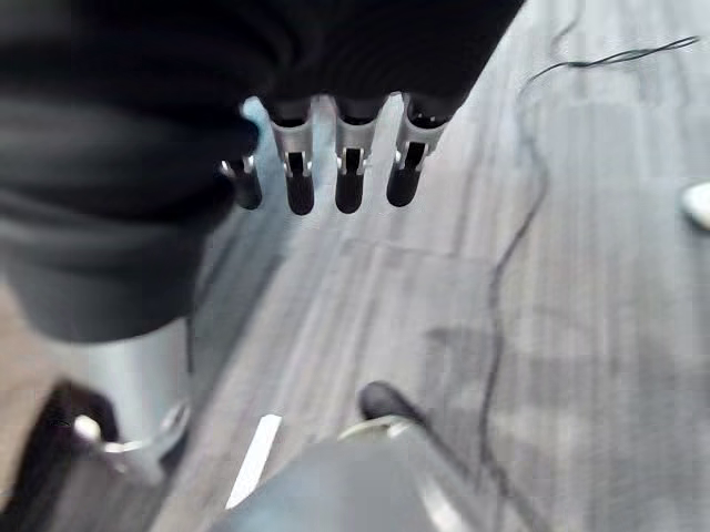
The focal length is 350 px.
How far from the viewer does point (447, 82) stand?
65 mm

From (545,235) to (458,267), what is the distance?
17.1 cm

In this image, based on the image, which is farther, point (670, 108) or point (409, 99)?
point (670, 108)

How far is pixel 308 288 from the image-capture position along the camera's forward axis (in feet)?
2.194

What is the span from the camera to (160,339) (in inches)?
5.77

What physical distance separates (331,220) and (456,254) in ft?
0.871

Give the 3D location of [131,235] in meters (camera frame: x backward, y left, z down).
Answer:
(-0.064, 0.040, -0.009)

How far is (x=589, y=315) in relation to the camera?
22.57 inches

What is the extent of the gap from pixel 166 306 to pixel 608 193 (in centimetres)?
81.5

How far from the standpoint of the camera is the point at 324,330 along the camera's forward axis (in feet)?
2.049

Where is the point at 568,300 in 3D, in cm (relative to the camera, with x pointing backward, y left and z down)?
(-58.8, -37.5, 2.4)

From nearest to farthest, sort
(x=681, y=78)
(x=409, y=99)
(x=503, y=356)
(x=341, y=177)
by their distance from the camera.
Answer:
(x=409, y=99), (x=341, y=177), (x=503, y=356), (x=681, y=78)

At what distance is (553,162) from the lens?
712 millimetres

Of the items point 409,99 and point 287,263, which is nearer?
point 409,99

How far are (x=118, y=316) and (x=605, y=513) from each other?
0.622m

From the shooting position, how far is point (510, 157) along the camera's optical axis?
0.731 meters

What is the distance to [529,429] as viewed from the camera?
1.687ft

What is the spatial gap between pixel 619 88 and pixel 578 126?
156 mm

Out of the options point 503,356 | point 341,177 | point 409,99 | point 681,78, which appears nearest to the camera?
point 409,99

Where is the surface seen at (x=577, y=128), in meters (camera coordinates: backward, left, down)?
(-0.740, -0.492, -0.338)

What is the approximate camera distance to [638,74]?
779 millimetres

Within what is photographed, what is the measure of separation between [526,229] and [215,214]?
694mm
